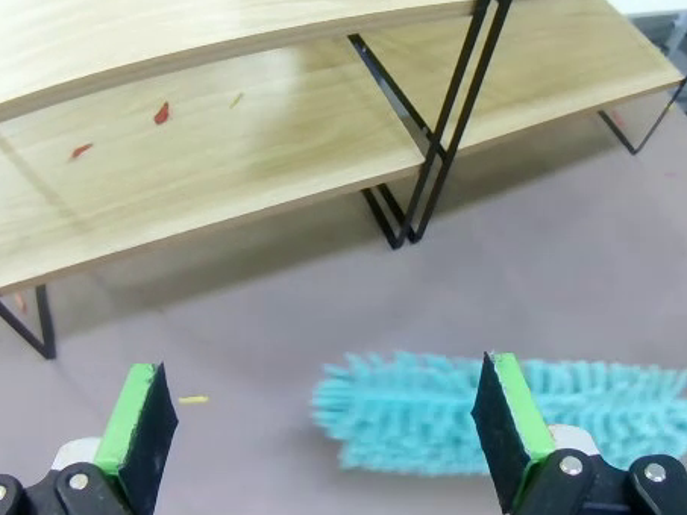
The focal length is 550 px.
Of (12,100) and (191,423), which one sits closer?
(12,100)

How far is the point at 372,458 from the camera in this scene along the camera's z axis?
1.344 feet

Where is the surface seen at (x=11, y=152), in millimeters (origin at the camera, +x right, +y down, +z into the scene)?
(-310, -96, 443)

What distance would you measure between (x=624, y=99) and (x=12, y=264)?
2.129 feet

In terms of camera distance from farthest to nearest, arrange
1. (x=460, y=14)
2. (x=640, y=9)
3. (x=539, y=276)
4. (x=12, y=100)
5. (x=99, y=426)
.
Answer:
(x=640, y=9), (x=539, y=276), (x=99, y=426), (x=460, y=14), (x=12, y=100)

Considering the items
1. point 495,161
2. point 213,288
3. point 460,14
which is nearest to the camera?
point 460,14

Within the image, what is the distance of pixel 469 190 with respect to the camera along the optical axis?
2.207ft

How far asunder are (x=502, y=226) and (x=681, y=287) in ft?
0.895

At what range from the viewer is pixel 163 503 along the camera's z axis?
0.469 meters

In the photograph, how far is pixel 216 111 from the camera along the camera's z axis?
0.488 m

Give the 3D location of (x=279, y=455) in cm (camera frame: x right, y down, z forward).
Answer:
(-5.9, 19.1, 50.6)

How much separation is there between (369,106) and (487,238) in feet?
0.766

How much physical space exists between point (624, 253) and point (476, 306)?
0.758ft

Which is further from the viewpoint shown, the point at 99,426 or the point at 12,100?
the point at 99,426

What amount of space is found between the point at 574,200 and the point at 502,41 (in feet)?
0.771

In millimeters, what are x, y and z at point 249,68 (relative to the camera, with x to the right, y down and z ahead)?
(-92, -187, 518)

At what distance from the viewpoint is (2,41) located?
27.1cm

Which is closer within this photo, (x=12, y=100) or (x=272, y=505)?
(x=12, y=100)

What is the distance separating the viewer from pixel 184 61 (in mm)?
283

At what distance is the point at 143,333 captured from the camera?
0.544 meters

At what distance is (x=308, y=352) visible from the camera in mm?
558

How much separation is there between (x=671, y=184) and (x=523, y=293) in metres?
0.341

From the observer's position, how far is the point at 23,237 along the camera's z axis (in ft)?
1.325
